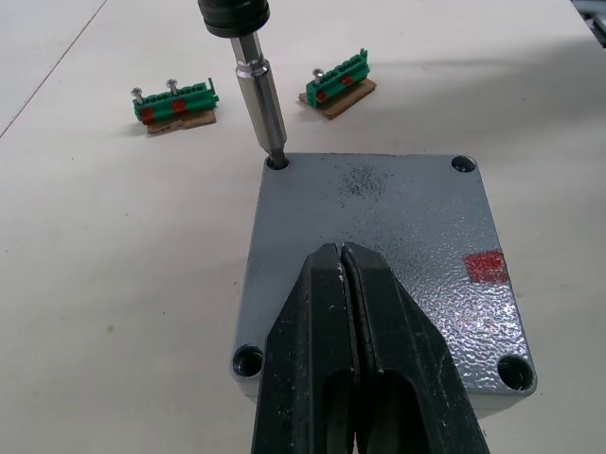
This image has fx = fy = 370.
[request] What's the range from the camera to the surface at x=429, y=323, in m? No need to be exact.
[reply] 0.07 meters
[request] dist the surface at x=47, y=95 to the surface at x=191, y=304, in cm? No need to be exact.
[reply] 20 centimeters
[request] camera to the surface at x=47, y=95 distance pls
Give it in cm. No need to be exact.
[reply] 26 centimeters
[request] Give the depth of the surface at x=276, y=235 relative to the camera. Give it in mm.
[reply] 113 millimeters
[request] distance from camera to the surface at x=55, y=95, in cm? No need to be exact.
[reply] 25 centimeters
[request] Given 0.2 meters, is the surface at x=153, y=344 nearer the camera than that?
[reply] yes
